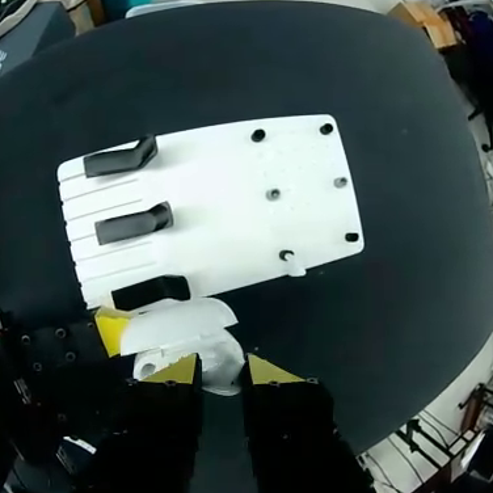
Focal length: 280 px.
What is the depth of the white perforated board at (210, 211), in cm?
27.1
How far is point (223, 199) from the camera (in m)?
0.256
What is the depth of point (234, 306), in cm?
27.2
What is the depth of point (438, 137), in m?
0.311
